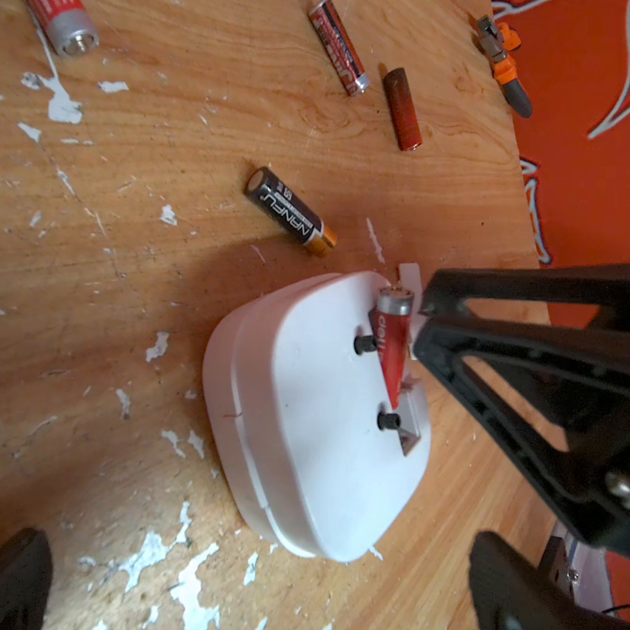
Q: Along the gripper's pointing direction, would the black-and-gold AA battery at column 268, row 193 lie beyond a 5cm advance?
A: yes
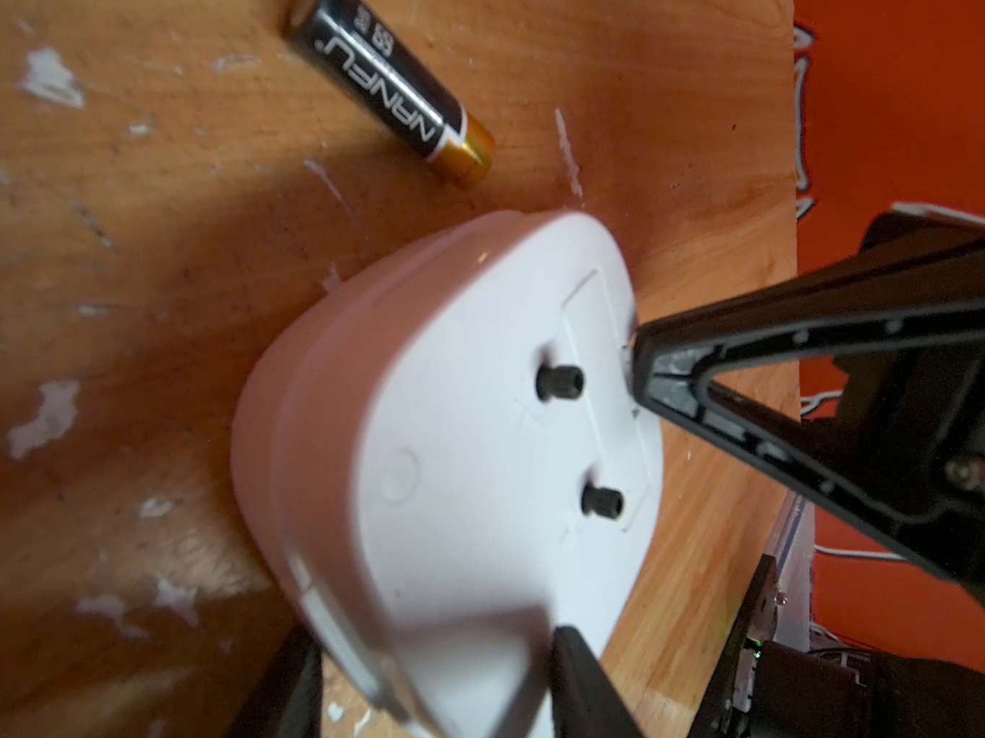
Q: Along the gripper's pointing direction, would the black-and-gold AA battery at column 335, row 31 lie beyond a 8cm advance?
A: no
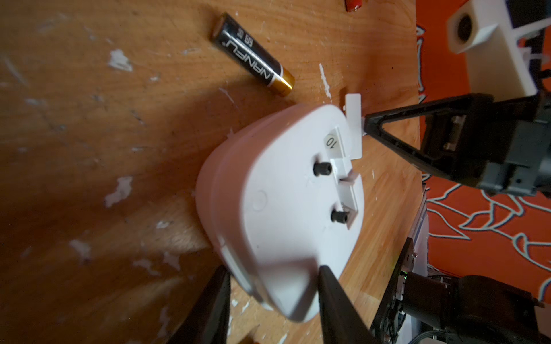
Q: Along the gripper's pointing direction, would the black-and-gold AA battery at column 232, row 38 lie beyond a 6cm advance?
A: no
